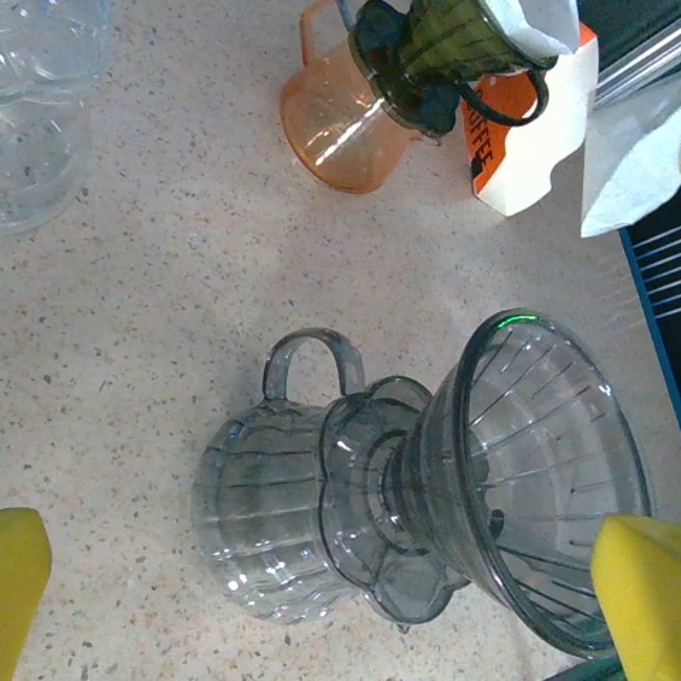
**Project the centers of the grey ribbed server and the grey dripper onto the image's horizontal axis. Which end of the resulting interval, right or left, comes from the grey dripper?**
Right.

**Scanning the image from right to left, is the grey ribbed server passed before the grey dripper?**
No.

